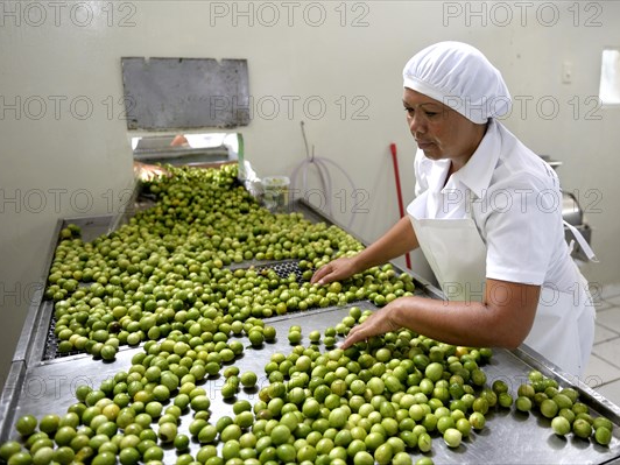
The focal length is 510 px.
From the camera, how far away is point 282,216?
324 centimetres

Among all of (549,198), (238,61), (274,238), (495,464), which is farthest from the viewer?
(238,61)

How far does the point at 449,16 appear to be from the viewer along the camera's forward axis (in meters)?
4.09

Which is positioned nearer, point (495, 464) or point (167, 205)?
point (495, 464)

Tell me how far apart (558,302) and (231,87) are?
2.55 m

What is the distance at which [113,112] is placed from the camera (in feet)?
11.0

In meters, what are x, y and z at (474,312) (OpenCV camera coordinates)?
(0.49, 0.24, 1.50)

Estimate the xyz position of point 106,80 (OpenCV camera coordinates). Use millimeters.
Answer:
(-1290, -962, 3304)

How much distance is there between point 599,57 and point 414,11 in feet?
6.84

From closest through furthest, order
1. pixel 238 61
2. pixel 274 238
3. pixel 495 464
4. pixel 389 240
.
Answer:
1. pixel 495 464
2. pixel 389 240
3. pixel 274 238
4. pixel 238 61

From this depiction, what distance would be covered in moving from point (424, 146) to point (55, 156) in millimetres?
2577

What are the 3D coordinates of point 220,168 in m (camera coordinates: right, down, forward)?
(-0.64, -0.46, 3.70)

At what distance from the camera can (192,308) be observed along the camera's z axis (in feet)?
6.72

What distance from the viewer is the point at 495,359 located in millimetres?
1693

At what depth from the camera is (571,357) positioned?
202cm

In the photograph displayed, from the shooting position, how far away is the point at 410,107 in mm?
1719

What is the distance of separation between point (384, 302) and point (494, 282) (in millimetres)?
659

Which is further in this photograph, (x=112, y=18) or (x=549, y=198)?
(x=112, y=18)

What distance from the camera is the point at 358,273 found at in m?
2.35

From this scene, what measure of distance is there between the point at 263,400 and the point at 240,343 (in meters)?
0.33

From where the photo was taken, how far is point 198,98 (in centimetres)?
350

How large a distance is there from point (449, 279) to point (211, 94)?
2218 mm

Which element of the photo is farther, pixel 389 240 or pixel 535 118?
pixel 535 118
